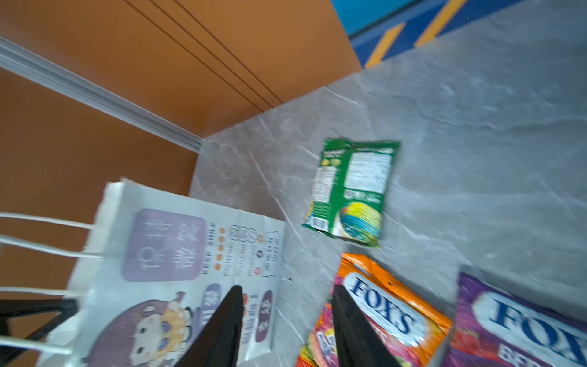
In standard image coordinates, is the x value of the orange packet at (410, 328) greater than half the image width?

yes

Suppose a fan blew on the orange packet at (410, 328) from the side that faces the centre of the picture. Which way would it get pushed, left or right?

right

